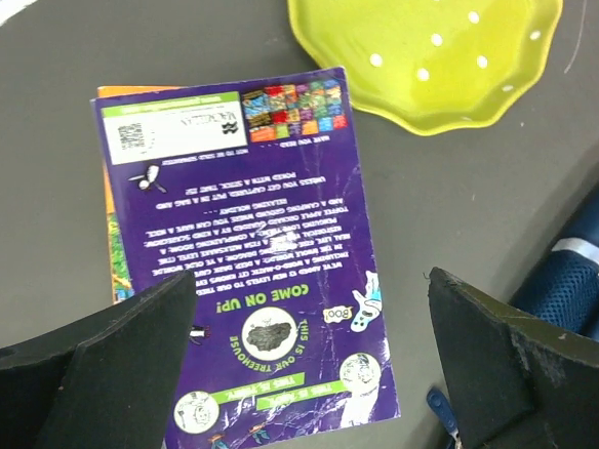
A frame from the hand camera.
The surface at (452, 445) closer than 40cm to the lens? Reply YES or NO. YES.
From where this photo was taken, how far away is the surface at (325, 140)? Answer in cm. 21.6cm, roughly.
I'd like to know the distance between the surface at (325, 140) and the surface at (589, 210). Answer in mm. Looks like 210mm.
